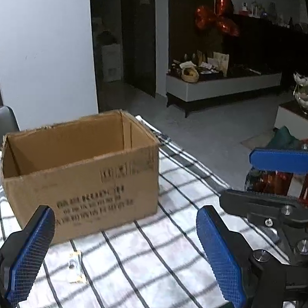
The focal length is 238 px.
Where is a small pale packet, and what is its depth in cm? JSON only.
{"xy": [76, 267], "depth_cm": 32.4}
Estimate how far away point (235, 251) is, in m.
0.078
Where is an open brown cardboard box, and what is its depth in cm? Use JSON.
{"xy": [82, 193], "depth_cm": 33.3}
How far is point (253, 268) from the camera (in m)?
0.070
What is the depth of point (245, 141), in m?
2.029
